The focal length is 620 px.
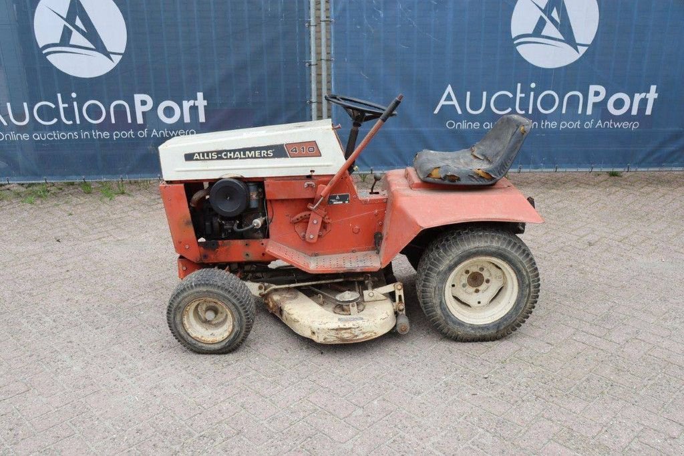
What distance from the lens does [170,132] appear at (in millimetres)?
7473

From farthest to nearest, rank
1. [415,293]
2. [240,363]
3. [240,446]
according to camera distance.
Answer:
[415,293]
[240,363]
[240,446]

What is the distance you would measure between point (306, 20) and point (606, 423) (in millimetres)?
5539

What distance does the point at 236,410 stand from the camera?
3.49 meters

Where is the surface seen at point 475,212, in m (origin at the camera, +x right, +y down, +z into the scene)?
(0.84, -0.10, 3.92)

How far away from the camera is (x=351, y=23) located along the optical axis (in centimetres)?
713

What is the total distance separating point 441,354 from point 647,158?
509cm

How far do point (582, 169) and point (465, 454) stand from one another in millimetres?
5429

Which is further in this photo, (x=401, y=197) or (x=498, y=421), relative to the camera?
(x=401, y=197)

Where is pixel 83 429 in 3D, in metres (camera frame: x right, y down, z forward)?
(-1.40, 1.09, 3.36)

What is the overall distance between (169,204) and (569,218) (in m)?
4.29

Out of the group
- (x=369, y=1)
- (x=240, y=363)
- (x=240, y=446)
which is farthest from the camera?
(x=369, y=1)

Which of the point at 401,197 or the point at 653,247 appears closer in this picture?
the point at 401,197

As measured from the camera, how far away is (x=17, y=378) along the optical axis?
3.83 meters

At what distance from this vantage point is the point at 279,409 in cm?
349

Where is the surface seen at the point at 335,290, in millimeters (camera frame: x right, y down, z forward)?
(-45, 444, 4418)

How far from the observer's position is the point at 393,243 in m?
4.03

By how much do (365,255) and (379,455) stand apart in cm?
152

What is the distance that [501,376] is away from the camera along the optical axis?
3.75 meters

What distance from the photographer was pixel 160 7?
7102mm

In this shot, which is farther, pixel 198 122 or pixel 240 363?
pixel 198 122

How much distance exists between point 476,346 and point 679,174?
5369 mm

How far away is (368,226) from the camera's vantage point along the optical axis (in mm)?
4336
